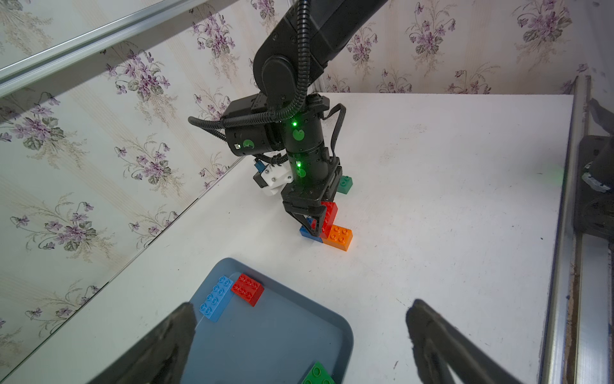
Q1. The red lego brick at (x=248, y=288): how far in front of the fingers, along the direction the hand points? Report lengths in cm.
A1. 19.7 cm along the approach axis.

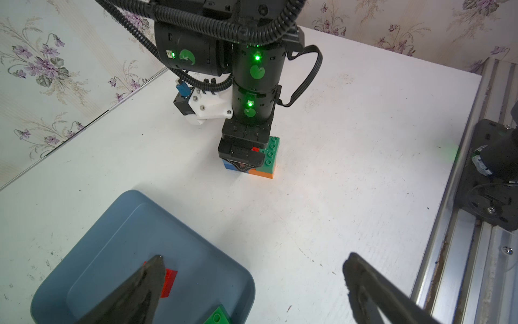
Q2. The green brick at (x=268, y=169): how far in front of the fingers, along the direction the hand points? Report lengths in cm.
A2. 21.4 cm along the approach axis.

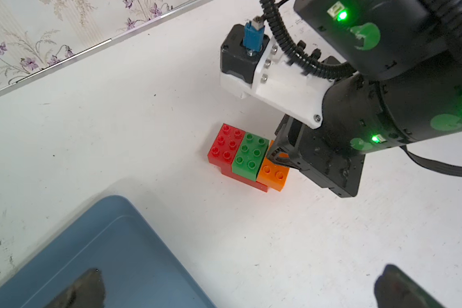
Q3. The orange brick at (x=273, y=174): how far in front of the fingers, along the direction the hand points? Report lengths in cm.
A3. 19.8 cm along the approach axis.

